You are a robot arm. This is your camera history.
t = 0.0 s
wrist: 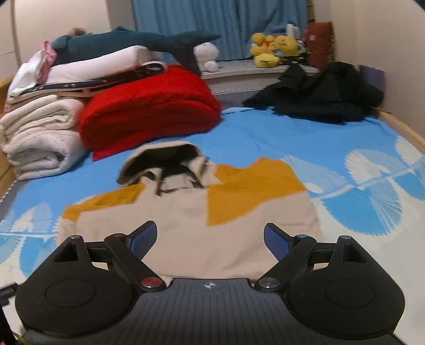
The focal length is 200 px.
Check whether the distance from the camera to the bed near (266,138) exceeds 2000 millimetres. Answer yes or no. no
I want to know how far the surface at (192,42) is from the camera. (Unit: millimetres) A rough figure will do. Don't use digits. seven hundred twelve millimetres
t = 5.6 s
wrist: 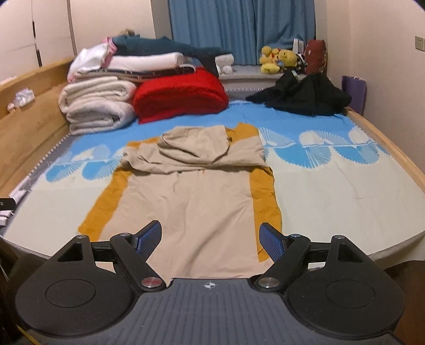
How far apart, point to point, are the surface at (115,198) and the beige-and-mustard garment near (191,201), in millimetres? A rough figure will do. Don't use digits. two hundred eighty millimetres
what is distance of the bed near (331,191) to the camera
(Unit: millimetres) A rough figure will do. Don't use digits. five hundred eighty-nine millimetres
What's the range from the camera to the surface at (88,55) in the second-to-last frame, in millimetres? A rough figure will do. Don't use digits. six hundred sixty-eight millimetres
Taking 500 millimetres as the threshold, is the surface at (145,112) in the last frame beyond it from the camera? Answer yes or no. yes
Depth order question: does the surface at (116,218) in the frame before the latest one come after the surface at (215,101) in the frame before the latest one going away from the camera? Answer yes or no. no
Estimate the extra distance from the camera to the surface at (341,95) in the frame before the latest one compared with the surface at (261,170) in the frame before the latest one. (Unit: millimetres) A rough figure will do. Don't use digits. two hundred fifty-four millimetres
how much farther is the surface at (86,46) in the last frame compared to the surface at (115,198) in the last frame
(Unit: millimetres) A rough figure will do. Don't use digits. six hundred twenty-one millimetres
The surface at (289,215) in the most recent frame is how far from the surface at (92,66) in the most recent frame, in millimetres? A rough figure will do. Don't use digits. one thousand four hundred twenty-five millimetres
